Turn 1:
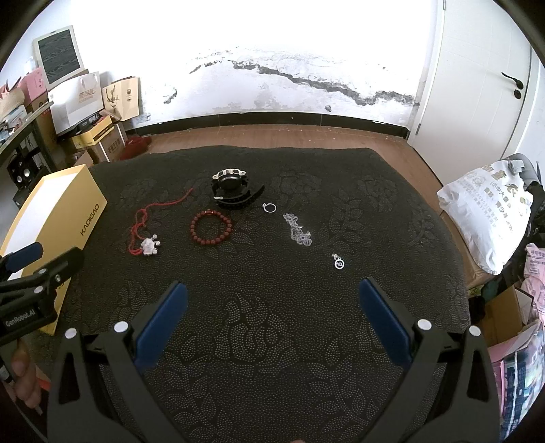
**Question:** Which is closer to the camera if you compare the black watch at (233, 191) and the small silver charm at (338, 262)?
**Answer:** the small silver charm

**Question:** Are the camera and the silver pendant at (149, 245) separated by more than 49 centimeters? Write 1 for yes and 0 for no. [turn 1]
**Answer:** 0

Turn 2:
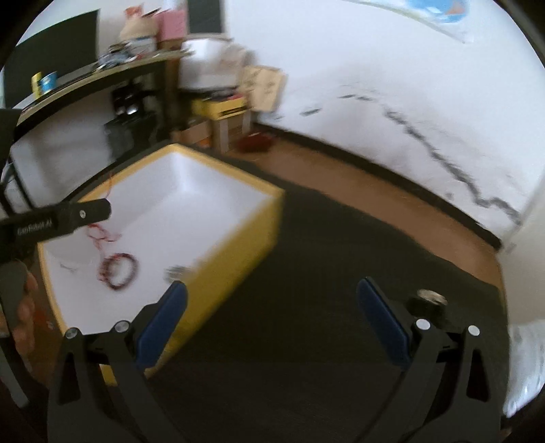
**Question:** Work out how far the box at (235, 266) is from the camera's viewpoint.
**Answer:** roughly 25.1 centimeters

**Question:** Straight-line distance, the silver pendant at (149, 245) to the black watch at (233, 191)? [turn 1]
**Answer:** roughly 16.0 centimeters

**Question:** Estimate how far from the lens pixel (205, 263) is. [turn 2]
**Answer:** roughly 18.6 centimeters

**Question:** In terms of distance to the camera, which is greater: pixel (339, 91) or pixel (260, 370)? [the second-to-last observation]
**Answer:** pixel (339, 91)

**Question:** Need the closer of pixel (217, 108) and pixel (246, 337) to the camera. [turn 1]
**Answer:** pixel (246, 337)

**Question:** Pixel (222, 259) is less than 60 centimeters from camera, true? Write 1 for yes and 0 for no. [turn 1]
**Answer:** 1

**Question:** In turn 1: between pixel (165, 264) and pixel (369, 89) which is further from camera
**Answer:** pixel (369, 89)

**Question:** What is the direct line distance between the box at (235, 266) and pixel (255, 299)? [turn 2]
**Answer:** roughly 6.2 centimeters

